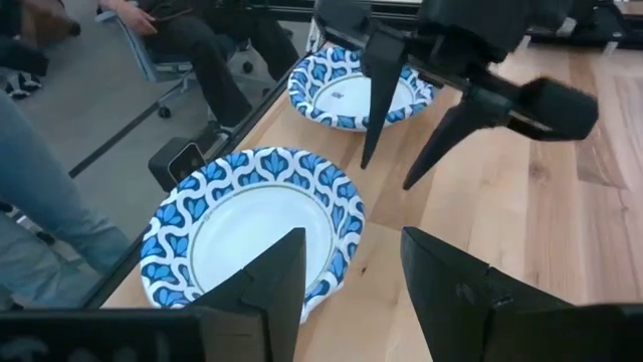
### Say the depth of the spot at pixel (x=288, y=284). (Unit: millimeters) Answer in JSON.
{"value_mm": 77}

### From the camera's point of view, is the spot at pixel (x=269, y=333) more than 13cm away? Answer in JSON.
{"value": false}

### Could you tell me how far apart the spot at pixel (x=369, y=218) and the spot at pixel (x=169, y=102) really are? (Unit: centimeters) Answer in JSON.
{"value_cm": 208.8}

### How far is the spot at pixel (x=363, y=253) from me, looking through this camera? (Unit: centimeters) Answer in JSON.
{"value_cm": 28.7}

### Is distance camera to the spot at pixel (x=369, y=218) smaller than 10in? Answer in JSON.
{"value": false}

